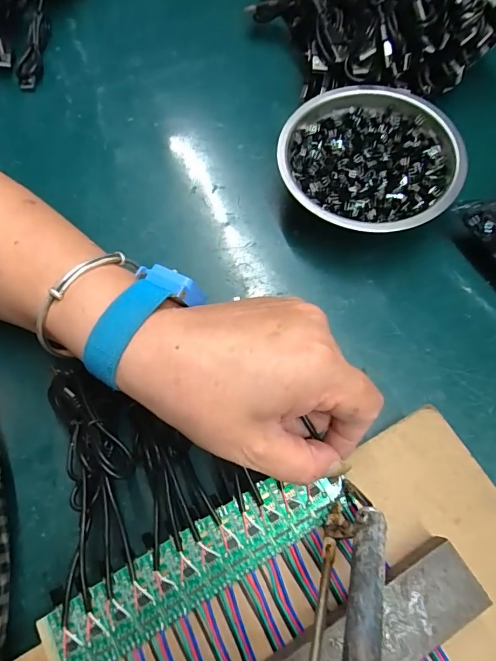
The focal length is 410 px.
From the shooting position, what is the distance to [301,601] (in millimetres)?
193

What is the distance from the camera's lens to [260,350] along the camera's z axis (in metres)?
0.165

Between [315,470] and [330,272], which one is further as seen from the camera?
[330,272]

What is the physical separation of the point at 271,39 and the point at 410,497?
1.400 feet

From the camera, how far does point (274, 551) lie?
7.91 inches

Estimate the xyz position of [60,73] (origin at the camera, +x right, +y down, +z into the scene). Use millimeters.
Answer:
(-179, -246, 388)

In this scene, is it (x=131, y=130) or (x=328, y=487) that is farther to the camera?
(x=131, y=130)

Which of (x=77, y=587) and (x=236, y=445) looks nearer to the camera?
(x=236, y=445)

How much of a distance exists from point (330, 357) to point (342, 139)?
22.4 cm

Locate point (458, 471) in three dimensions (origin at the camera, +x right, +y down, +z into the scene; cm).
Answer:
(11.1, 7.4, 21.4)

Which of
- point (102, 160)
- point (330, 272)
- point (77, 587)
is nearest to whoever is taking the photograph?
point (77, 587)

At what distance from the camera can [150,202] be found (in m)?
0.332

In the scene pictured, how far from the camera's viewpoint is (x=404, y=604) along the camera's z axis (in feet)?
0.582

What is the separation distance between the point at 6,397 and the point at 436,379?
0.939 feet

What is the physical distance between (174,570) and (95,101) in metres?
0.387

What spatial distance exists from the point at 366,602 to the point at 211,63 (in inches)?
17.48

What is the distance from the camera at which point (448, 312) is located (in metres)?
0.286

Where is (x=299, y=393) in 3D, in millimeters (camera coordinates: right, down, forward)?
(21, 25, 162)

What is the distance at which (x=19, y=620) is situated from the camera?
0.743 ft

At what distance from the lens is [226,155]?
1.134 ft

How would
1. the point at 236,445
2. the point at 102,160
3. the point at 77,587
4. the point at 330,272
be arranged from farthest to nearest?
the point at 102,160
the point at 330,272
the point at 77,587
the point at 236,445

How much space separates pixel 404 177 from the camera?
301 mm

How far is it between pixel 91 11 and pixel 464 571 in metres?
0.571
